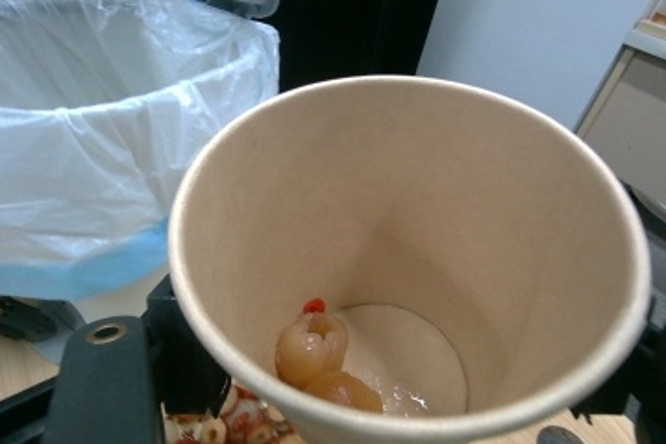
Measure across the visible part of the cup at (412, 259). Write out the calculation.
Real size ≈ 7.9 cm
Endpoints: (171, 259), (648, 259)
Size in pixels = 648 - 171 = 477 px
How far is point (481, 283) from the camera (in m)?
0.131
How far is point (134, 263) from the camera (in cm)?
25.6
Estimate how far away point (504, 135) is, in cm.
9.6
